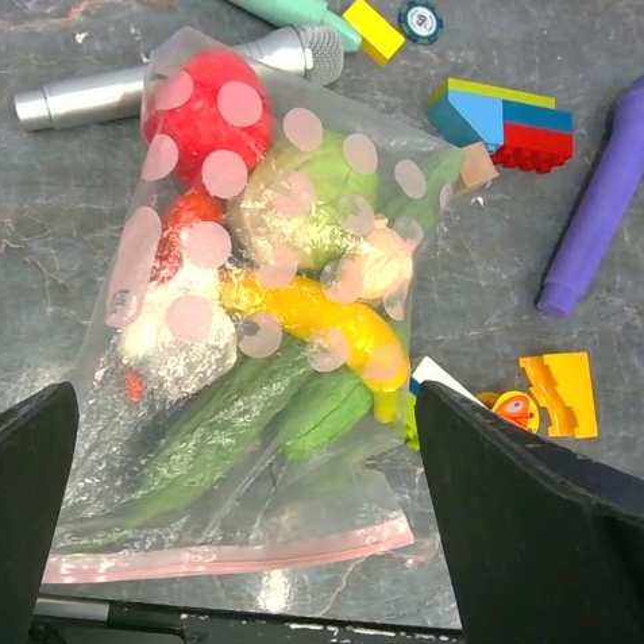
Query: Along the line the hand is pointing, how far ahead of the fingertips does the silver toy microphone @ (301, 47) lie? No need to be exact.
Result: 0.33 metres
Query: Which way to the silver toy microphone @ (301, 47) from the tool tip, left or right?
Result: right
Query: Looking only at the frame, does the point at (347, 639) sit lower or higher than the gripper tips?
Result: lower
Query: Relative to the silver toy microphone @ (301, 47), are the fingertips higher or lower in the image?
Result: lower
